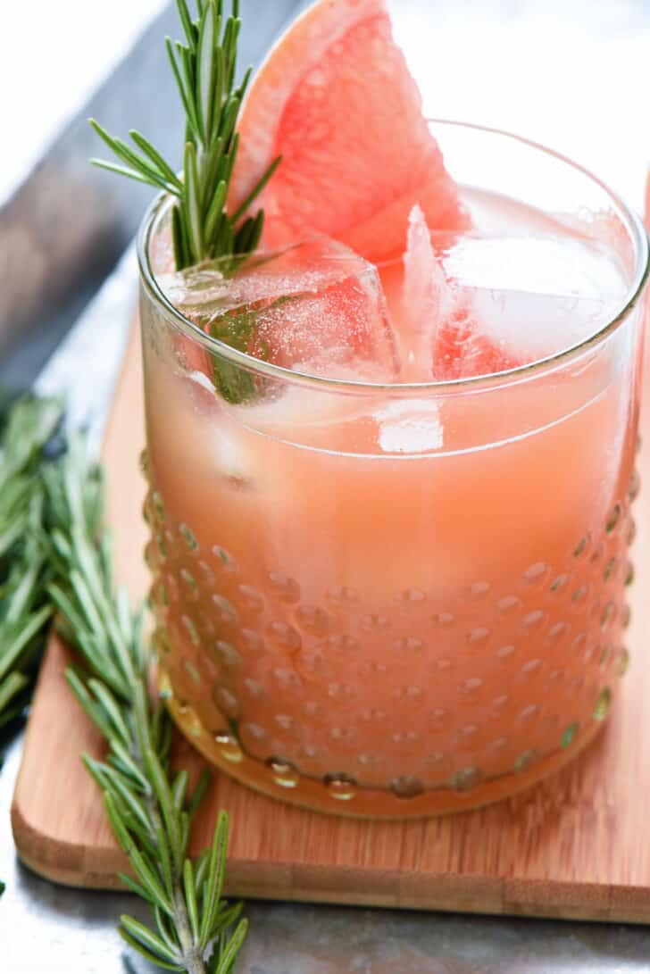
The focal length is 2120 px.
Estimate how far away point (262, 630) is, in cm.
37.8
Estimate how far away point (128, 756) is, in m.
0.397
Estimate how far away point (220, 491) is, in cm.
36.8
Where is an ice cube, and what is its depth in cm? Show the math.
Pixel: (295, 311)
Edge pixels: (161, 281), (393, 334)
Size in the image = sqrt((393 - 161)**2 + (334 - 281)**2) = 238 px
Real size ~ 4.0 cm
Depth = focal length * real size / size in the image = 2120 * 4.0 / 238 = 35.6 cm
